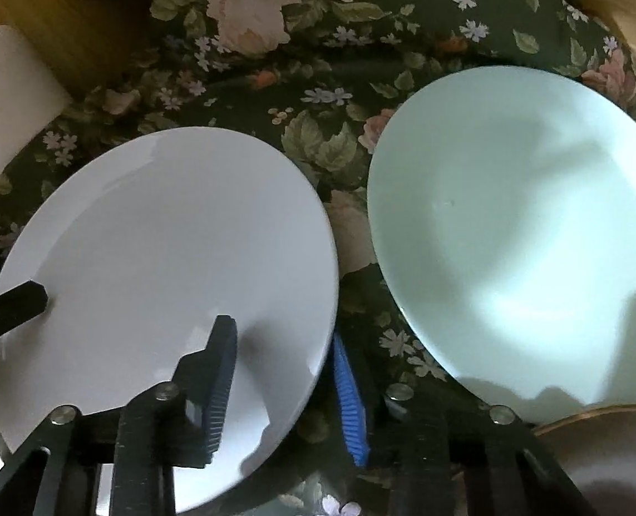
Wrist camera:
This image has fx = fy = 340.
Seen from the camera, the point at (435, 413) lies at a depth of 3 in.
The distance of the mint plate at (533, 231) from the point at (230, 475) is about 6 in.
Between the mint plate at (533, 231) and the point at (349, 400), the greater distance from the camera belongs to the mint plate at (533, 231).
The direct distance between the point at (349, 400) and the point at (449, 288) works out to 3 in.
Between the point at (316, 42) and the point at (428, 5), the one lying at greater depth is the point at (316, 42).
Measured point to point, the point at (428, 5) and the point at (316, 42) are 3 in apart.
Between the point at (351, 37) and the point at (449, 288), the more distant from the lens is the point at (351, 37).
